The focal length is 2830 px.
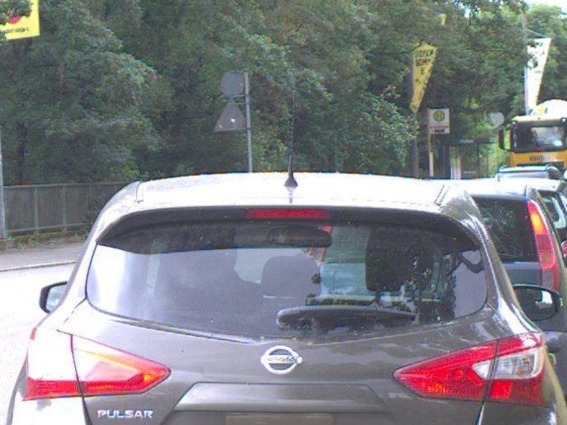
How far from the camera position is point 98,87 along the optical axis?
63.5 metres

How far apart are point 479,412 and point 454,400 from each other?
0.29 ft

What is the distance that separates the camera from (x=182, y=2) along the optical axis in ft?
214

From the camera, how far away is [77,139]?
6095cm

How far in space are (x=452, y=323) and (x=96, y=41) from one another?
51130mm

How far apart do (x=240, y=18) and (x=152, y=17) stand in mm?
2128

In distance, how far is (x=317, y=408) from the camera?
813 cm

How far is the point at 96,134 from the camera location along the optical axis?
58.2 meters

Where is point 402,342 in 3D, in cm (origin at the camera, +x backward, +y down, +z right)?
(-837, 38, 35)

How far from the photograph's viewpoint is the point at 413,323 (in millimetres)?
8382

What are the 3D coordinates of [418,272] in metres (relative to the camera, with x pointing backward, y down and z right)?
(-8.32, 0.17, 0.39)

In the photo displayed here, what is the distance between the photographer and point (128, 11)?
6565 cm

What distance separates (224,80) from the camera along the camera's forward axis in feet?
237

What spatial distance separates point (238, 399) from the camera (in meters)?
8.19

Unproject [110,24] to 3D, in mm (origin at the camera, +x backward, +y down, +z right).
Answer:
(-58146, -3847, -3558)
